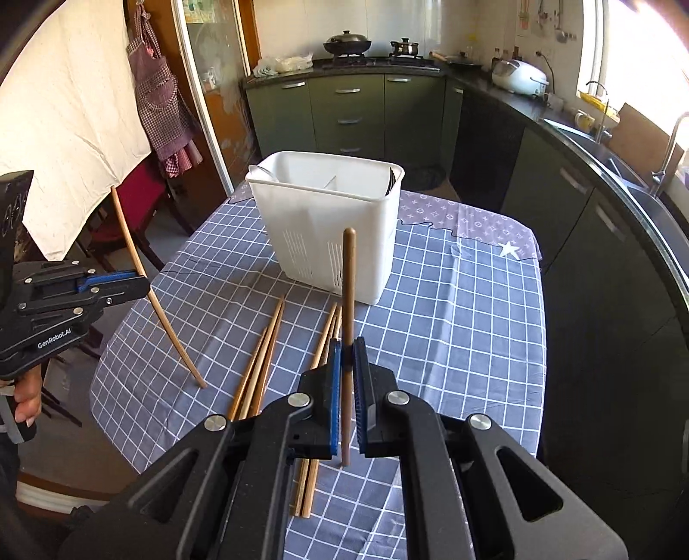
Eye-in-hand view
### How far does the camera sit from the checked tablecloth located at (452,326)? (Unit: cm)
The camera is 29.2 centimeters from the checked tablecloth located at (452,326).

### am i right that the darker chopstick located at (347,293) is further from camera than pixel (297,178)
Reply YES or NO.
NO

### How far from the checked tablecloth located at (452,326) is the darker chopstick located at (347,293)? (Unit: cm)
Best guess: 21.4 centimeters.

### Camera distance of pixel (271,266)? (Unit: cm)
Depth: 36.9 centimeters.

